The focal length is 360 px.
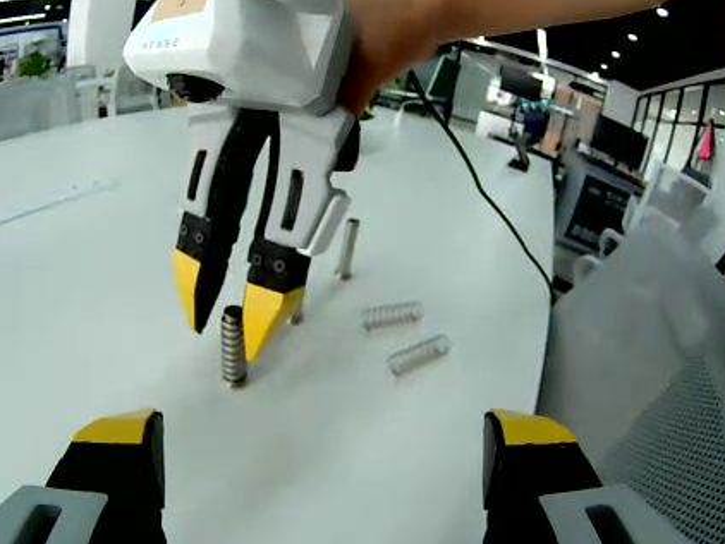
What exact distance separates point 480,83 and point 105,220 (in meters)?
5.790

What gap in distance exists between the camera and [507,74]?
11.337ft

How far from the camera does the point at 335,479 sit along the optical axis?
0.175m

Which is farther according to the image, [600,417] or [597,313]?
[597,313]

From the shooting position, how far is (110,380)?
0.605 feet

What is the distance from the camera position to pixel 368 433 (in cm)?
20.7

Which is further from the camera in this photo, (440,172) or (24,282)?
(440,172)

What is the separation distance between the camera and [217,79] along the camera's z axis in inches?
3.77

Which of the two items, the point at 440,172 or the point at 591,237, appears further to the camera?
the point at 591,237

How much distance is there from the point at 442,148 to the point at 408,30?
3.325ft

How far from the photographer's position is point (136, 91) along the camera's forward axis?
240.7 cm

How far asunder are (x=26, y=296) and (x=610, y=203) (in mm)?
3040

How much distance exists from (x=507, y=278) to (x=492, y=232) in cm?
14.1

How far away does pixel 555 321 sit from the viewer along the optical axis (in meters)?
0.360

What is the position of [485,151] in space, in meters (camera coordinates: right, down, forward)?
(0.457, -0.429, 1.223)

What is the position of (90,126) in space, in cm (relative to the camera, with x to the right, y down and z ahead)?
(-72.7, -40.0, 72.2)

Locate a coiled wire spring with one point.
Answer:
(234, 350)

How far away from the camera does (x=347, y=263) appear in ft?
1.104
